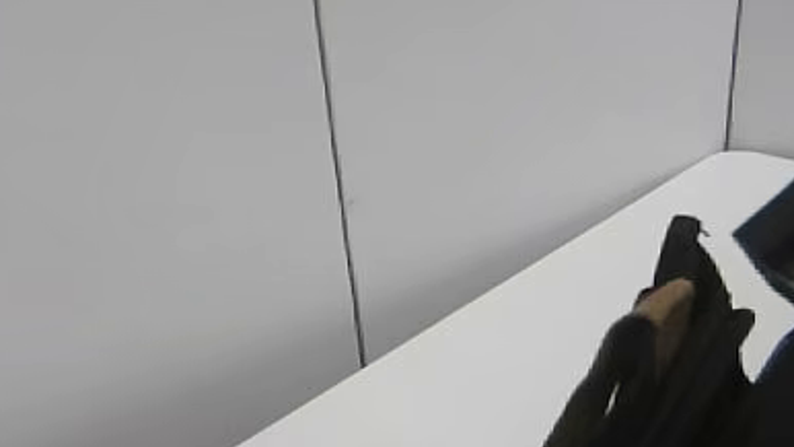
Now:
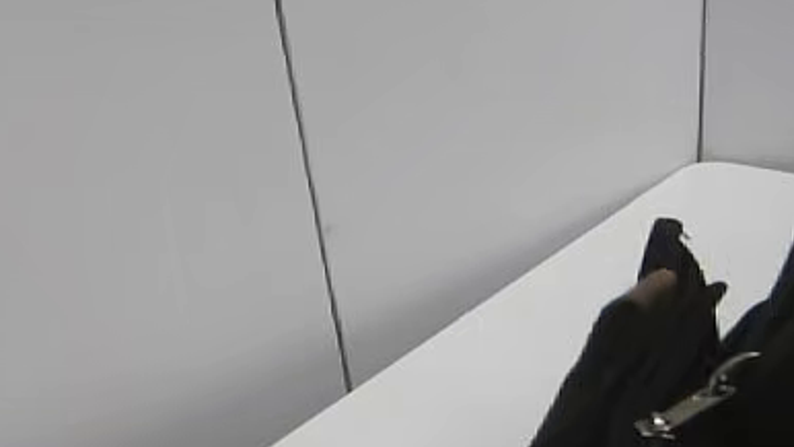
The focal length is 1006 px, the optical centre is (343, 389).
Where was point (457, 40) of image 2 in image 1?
[490, 13]
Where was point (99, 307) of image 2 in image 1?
[115, 270]
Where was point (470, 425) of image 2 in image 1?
[484, 407]
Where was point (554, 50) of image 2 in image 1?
[587, 28]
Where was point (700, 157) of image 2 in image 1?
[728, 145]
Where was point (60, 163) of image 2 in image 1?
[81, 120]
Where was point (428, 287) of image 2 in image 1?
[447, 265]
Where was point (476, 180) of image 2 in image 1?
[501, 158]
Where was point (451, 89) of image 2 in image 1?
[481, 63]
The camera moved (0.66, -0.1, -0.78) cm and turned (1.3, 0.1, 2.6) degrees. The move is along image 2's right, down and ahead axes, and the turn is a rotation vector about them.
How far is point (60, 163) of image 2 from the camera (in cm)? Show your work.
In image 1: (81, 120)
Lens distortion: small
Corrected for the turn = (81, 120) rotated by (-1.3, -0.1, -2.6) degrees = (69, 156)
Parallax in x = 69 - 60 = 9 px, too small to triangulate
Estimated depth: about 49.6 cm
